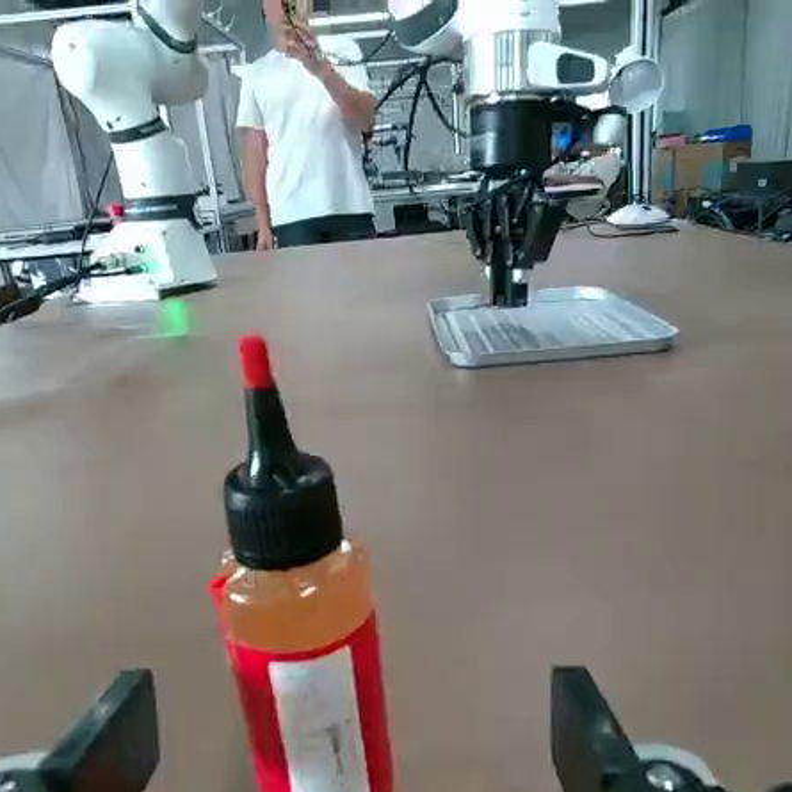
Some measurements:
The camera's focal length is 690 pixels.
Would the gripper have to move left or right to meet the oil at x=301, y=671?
Left.

